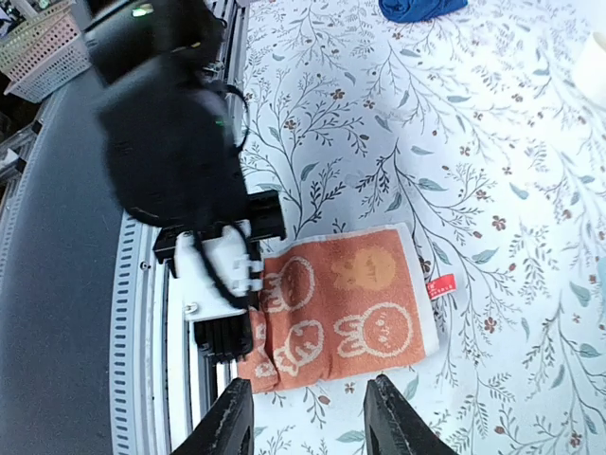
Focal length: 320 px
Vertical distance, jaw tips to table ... 0.196 meters
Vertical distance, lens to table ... 0.301 meters
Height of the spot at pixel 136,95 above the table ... 0.234 meters
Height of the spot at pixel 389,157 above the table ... 0.000 meters
